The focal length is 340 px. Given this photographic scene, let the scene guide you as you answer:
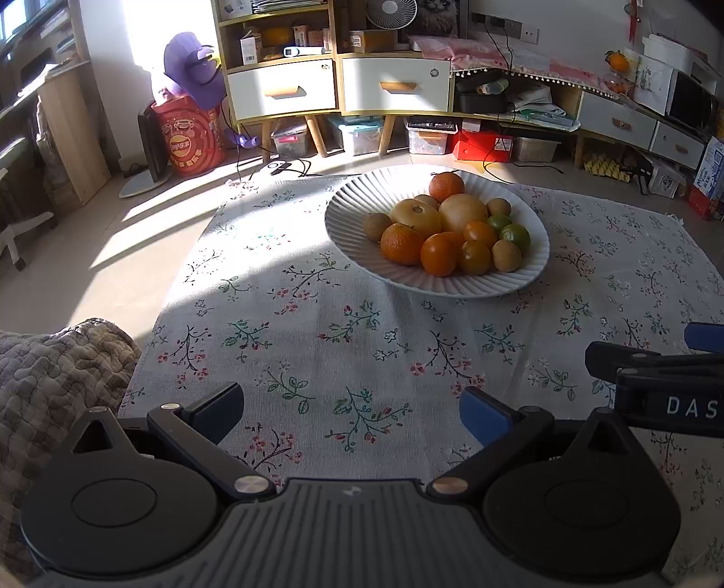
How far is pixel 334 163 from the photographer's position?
112.1cm

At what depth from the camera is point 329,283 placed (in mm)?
282

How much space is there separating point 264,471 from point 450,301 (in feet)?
0.634

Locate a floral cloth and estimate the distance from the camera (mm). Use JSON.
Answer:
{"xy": [344, 344], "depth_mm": 245}

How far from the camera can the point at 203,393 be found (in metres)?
0.216

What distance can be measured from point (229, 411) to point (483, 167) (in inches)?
48.43

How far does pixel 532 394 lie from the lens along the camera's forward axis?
210mm

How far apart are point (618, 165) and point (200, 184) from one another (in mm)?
1834

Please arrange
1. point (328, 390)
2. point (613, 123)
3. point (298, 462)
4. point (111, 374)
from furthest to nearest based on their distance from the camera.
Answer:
point (613, 123), point (111, 374), point (328, 390), point (298, 462)

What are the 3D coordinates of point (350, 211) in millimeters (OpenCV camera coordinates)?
(-1, -92, 310)

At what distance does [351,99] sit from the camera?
0.961 metres

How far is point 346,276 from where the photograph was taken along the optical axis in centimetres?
28.9

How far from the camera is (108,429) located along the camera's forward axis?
6.8 centimetres

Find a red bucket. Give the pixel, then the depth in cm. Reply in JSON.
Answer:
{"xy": [192, 136], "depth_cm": 105.7}

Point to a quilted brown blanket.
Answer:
(59,362)

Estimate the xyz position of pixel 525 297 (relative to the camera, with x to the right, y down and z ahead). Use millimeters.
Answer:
(150, -11, 264)

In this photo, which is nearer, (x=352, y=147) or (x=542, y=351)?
(x=542, y=351)

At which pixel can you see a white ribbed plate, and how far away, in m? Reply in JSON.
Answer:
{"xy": [371, 257], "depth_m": 0.264}

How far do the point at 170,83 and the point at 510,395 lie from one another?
4.439 ft

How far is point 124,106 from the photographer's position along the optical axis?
1.093m

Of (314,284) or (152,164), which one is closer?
(314,284)
